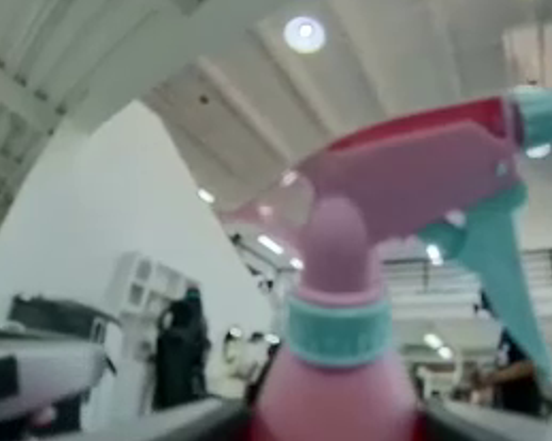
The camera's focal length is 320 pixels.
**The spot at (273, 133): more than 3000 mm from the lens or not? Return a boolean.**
True

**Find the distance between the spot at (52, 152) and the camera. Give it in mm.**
About 2752 mm.

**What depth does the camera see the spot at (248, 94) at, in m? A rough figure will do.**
It's roughly 7.07 m from the lens.

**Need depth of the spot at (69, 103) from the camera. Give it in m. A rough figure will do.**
About 2.66 m.

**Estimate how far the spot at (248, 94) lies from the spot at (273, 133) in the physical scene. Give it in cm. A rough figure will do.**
Straight line: 117 cm.

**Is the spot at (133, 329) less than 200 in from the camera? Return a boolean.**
True

